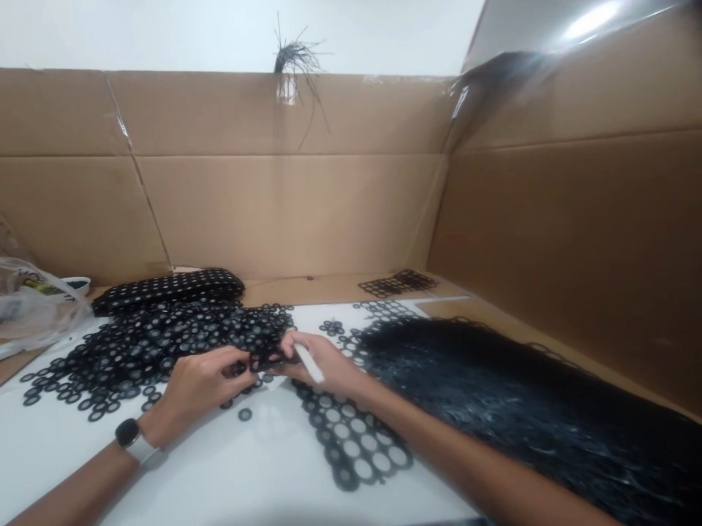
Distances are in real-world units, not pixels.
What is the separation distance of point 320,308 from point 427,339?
0.766 ft

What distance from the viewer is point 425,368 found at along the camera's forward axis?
436 millimetres

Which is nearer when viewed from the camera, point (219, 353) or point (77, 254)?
point (219, 353)

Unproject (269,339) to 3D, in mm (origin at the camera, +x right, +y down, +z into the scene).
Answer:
(-158, 202, 433)

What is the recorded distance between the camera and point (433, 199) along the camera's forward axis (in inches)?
29.33

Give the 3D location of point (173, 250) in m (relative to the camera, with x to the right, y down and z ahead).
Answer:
(-0.490, -0.048, 0.536)

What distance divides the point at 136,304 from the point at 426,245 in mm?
853

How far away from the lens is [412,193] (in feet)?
2.334

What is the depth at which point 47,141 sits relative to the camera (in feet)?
0.968

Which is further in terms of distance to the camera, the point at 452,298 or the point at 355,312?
the point at 452,298

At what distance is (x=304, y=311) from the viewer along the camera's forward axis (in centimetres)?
56.7

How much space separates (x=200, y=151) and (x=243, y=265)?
39.4cm

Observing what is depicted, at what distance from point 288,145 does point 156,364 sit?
647 millimetres

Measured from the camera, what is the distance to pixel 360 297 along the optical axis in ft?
2.213

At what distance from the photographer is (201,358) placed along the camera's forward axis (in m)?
0.263

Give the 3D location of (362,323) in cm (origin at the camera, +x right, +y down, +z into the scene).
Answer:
(1.9, 18.4, 56.4)

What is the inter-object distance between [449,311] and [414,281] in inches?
6.34

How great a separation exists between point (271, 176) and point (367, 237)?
0.365 meters

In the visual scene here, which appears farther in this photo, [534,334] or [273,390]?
[534,334]

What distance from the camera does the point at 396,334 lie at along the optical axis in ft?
1.770

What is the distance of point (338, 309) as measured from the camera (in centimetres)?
60.2
